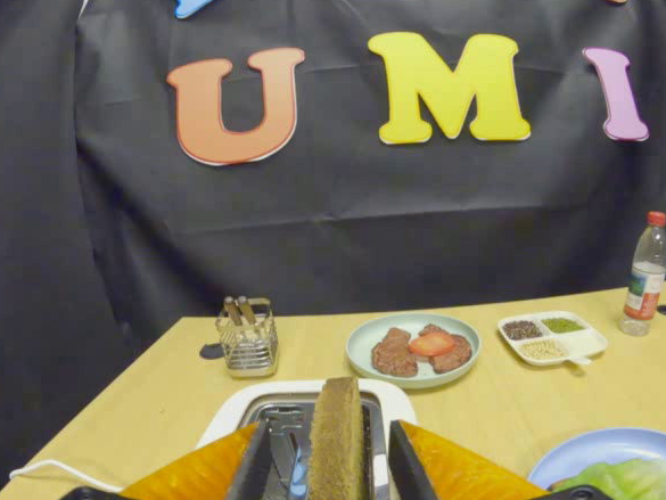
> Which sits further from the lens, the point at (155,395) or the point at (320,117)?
The point at (320,117)
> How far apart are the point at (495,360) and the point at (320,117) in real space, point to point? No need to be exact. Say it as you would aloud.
Six hundred thirty millimetres
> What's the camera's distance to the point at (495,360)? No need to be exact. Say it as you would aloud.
Four hundred eighty-four millimetres
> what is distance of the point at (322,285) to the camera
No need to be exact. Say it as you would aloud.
Eight hundred six millimetres
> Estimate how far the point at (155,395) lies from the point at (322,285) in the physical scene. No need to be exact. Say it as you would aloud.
Four hundred fifty-eight millimetres
